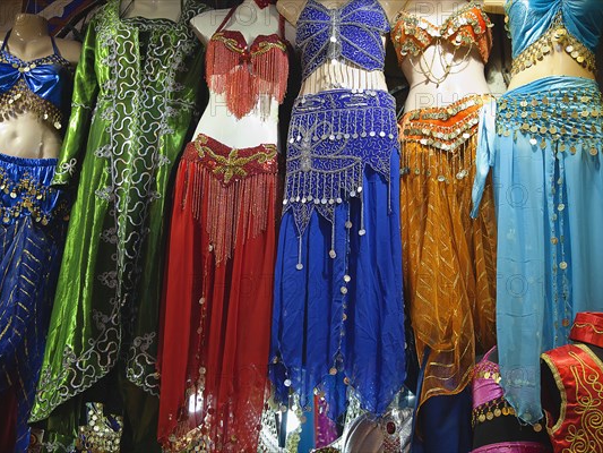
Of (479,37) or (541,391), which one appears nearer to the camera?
(541,391)

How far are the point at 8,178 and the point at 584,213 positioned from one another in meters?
1.87

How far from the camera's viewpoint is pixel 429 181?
2.49 m

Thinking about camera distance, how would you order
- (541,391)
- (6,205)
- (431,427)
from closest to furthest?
(541,391) → (431,427) → (6,205)

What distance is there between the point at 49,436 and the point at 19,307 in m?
0.43

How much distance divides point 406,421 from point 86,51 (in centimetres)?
169

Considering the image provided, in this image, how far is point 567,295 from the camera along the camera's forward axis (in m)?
2.27

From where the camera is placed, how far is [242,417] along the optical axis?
2.44 m

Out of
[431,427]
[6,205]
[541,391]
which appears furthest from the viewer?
[6,205]

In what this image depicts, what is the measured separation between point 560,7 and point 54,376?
1.93 m

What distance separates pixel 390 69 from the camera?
9.98 feet

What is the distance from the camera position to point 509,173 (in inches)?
92.9

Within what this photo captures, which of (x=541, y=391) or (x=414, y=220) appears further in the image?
(x=414, y=220)

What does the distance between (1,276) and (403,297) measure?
1.32 metres

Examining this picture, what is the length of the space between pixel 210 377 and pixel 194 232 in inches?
18.1

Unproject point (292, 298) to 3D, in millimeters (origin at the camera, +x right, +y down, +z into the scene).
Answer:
(-27, 217, 2447)

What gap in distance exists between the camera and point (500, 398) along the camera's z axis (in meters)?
2.17

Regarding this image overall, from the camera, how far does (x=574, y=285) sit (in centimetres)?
225

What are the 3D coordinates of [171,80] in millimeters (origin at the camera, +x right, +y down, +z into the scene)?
(-453, -506, 2819)

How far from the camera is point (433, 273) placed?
2.39 metres

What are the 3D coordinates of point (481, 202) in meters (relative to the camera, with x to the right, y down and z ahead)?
(0.54, -0.07, 2.44)

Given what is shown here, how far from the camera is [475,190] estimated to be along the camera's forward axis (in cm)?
237

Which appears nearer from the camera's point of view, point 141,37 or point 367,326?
point 367,326
